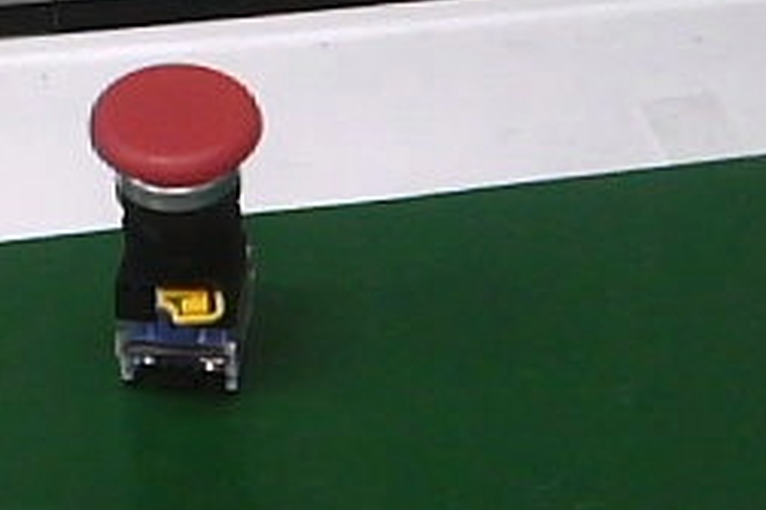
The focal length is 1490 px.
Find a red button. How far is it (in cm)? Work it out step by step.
Location: (174, 125)
Edges: (92, 125), (262, 125)
Size in the image = 262 - 92 = 170 px
Real size ≈ 3.7 cm
Depth = focal length × real size / size in the image = 1490 × 3.7 / 170 = 32.4 cm
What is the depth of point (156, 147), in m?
0.32
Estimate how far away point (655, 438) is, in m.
0.36
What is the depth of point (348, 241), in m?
0.41
